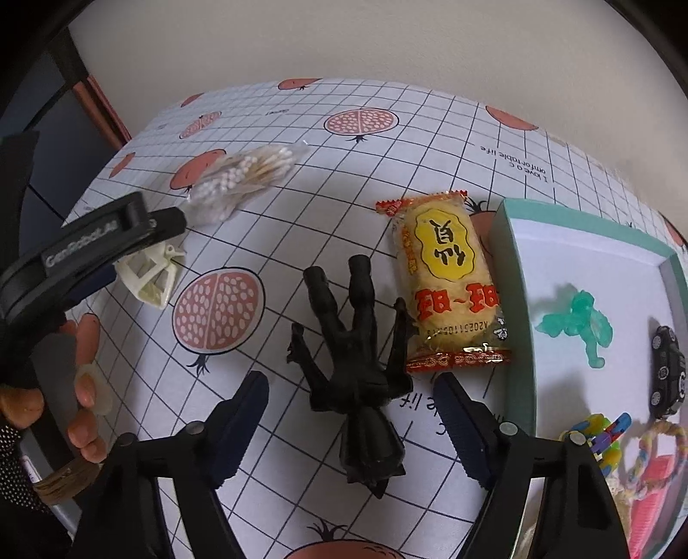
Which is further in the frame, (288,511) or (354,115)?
(354,115)

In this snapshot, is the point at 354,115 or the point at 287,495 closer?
the point at 287,495

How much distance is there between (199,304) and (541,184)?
280 mm

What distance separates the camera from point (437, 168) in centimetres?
17.6

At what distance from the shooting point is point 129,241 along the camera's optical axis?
89 millimetres

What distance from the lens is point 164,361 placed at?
14.2 centimetres

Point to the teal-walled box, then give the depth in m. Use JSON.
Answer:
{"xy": [511, 275], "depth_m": 0.114}

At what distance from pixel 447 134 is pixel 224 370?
258 mm

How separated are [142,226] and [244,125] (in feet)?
0.773

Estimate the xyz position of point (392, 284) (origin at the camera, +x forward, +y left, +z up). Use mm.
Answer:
(144, -24, 10)

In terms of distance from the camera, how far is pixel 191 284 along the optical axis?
162 millimetres

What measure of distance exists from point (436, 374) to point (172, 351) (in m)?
0.161

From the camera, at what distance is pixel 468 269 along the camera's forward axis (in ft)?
0.376

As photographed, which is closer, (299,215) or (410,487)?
(410,487)

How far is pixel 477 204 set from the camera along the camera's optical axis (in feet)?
0.523

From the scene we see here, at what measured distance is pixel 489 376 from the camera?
118 mm

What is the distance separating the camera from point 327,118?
0.731 ft

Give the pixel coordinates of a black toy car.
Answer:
(667, 369)

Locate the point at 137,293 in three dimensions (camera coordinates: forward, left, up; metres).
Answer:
(0.131, 0.136, 0.007)
